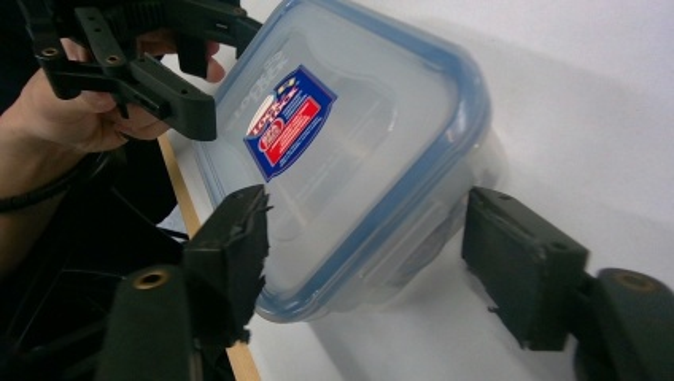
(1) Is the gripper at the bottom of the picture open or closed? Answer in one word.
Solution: Open
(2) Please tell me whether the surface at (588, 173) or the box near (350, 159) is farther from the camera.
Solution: the surface at (588, 173)
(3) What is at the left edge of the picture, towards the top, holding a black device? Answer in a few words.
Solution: A person's hand
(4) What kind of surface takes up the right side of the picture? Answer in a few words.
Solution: A plain white surface
